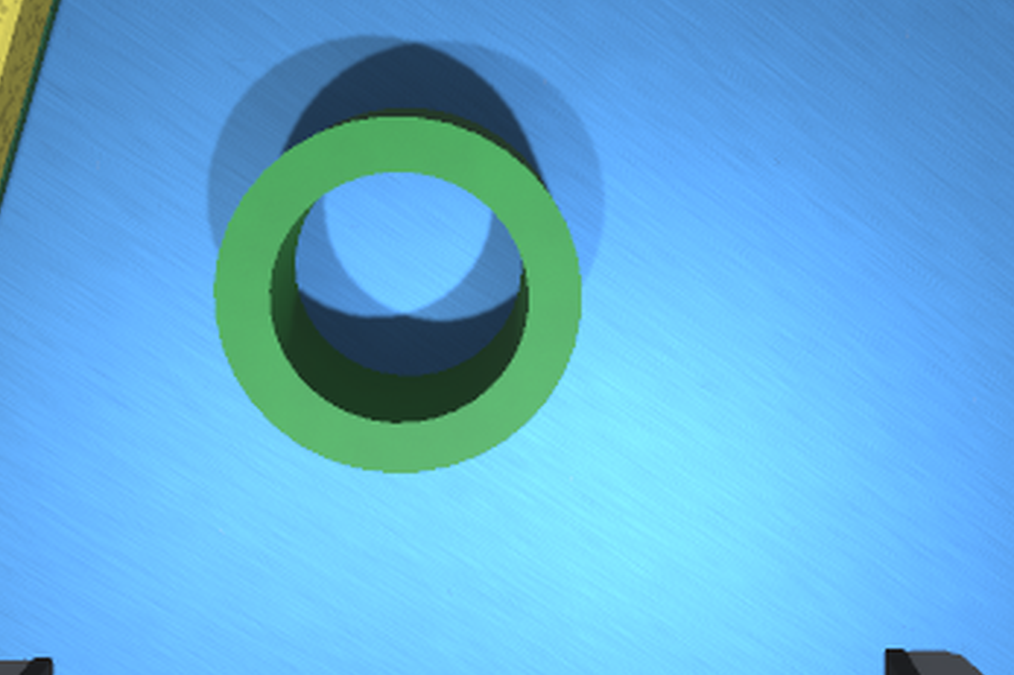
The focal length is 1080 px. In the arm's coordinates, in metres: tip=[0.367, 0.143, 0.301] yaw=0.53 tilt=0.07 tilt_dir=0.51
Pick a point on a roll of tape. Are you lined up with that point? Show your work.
Roll of tape: at (355, 393)
Where the gripper would land: (469, 235)
Gap right in the picture ≈ -0.037 m
Gap up in the picture ≈ -0.044 m
Picture right, in the arm's axes = (cos(yaw), sin(yaw)) = (cos(0.53), sin(0.53)) = (0.863, 0.506)
Picture up, in the arm's axes = (-sin(yaw), cos(yaw)) = (-0.506, 0.863)
Move = gap right × picture right + gap up × picture up = -0.037 × (0.863, 0.506) + (-0.044) × (-0.506, 0.863) = (-0.010, -0.057) m
Goal = tip + move = (0.367, 0.143) + (-0.010, -0.057) = (0.357, 0.086) m
Distance to move = √((-0.010)² + (-0.057)²) = 0.058 m
Lined up (within 0.02 m)? 0.058 ≥ 0.02, so no
